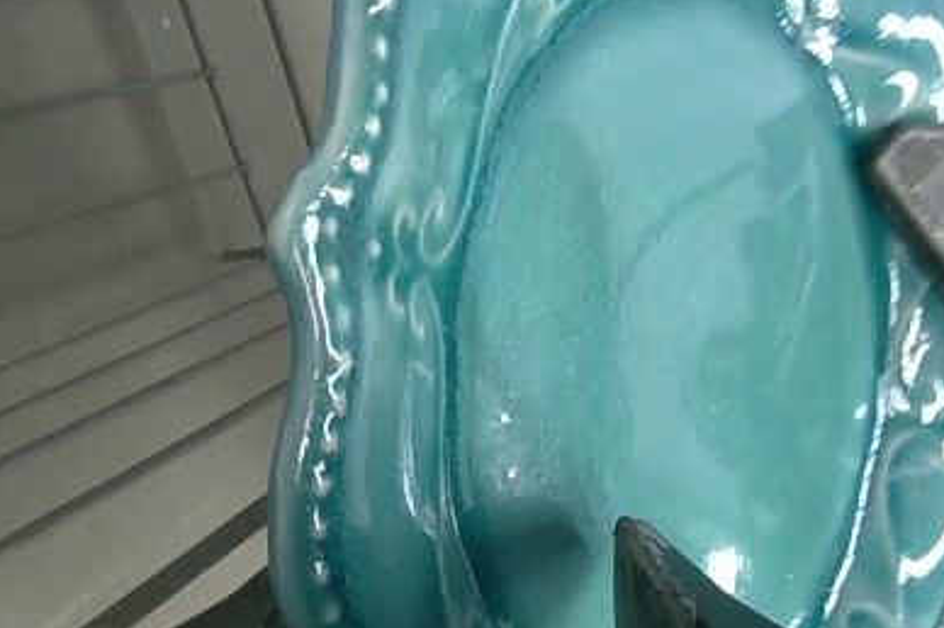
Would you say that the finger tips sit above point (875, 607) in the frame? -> Yes.
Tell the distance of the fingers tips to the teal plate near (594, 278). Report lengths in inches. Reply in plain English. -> That's about 1.8in.
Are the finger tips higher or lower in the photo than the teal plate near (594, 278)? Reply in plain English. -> In the photo, the finger tips appear lower than the teal plate near (594, 278).
